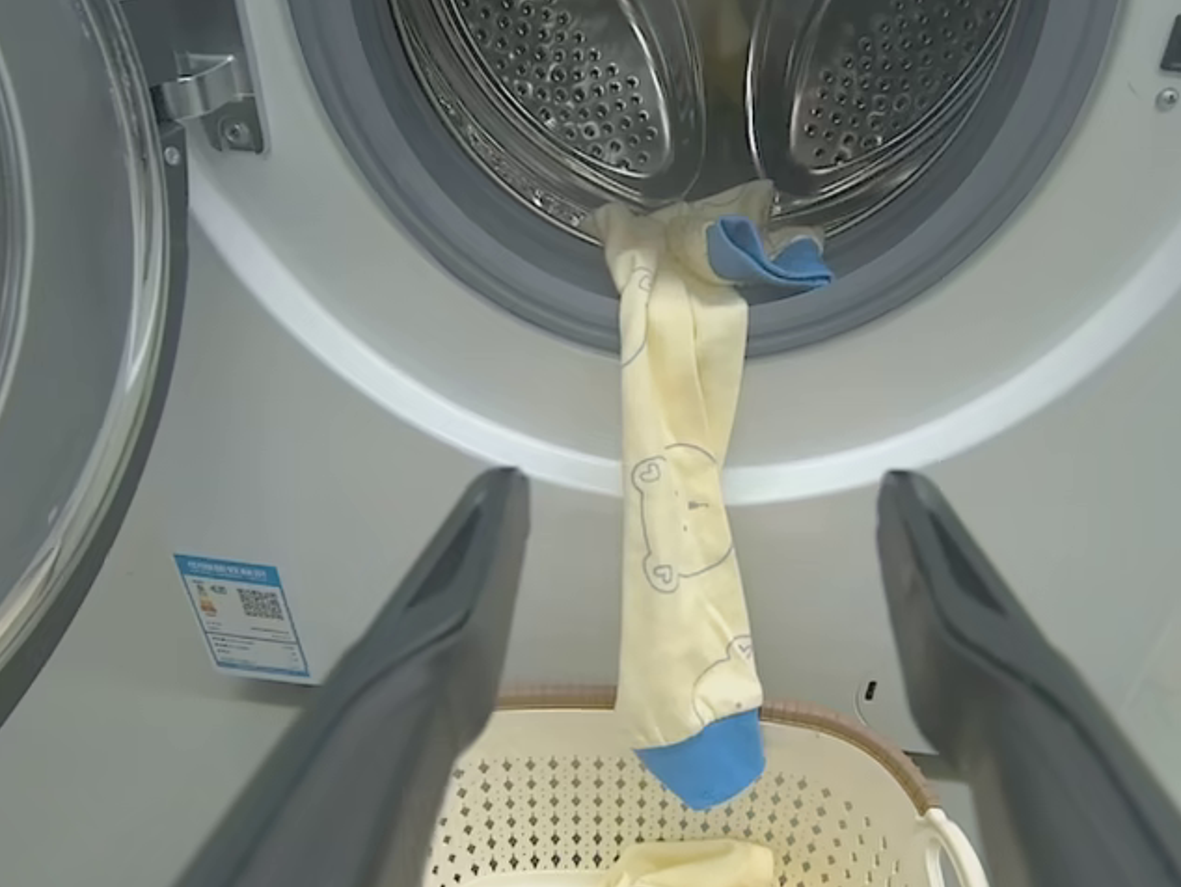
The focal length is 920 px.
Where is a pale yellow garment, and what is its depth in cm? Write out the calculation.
Position in the image: (688, 675)
Edge pixels: (683, 205), (707, 724)
Span in pixels = sqrt((707 - 683)**2 + (724 - 205)**2) = 520 px
Real span ~ 24.9 cm
Distance from the camera = focal length * real span / span in pixels = 920 * 24.9 / 520 = 44.1 cm
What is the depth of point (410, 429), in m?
0.460
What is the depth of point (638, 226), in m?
0.438
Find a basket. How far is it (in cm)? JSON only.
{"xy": [556, 800], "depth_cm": 48.9}
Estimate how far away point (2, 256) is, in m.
0.279
